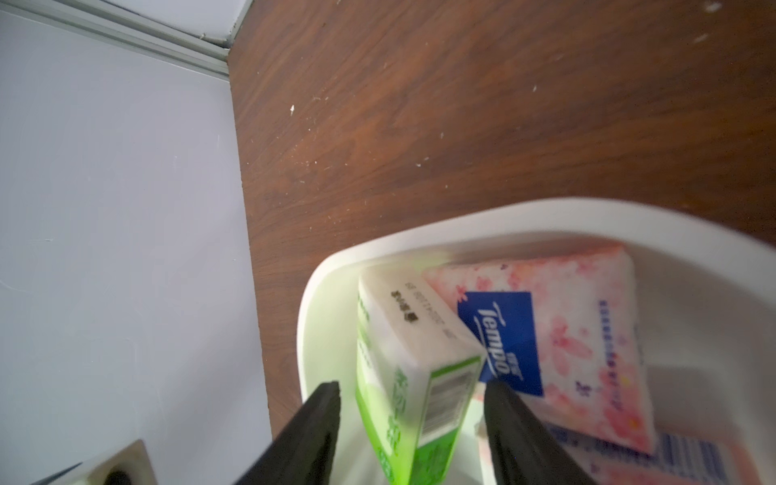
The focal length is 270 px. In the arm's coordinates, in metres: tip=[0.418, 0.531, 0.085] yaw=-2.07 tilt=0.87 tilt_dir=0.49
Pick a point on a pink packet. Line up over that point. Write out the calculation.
Pink packet: at (551, 315)
Where the gripper would land: (412, 400)
Gap right in the picture: about 0.037 m
Gap up in the picture: about 0.032 m
Picture right, in the arm's axes = (cos(yaw), sin(yaw)) = (cos(-2.07), sin(-2.07)) = (-0.479, -0.878)
Picture up, in the arm's axes = (-sin(yaw), cos(yaw)) = (0.878, -0.479)
Move = gap right * picture right + gap up * picture up = 0.037 * (-0.479, -0.878) + 0.032 * (0.878, -0.479) = (0.010, -0.048) m
New position = tip + move = (0.418, 0.531) + (0.010, -0.048) = (0.428, 0.483) m
Distance to move = sqrt(0.010^2 + (-0.048)^2) = 0.049 m
Lined up already (within 0.02 m)? 0.049 >= 0.02, so no
